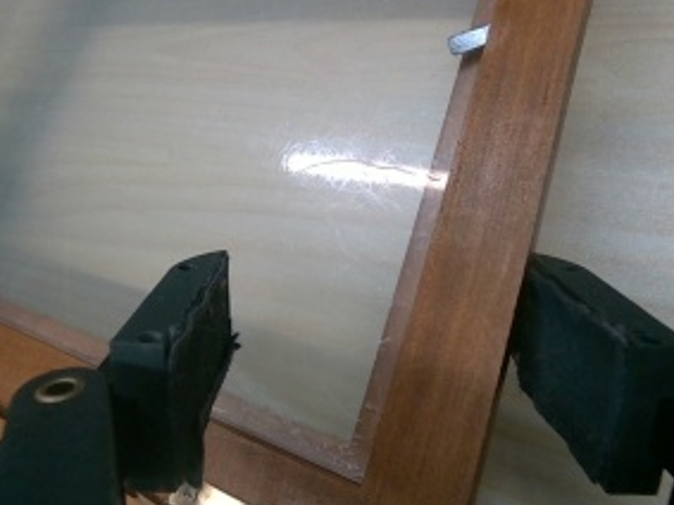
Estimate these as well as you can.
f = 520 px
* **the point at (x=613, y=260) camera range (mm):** 132
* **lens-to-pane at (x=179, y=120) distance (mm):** 209
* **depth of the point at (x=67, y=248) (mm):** 212
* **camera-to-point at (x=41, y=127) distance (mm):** 246
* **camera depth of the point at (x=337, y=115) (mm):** 179
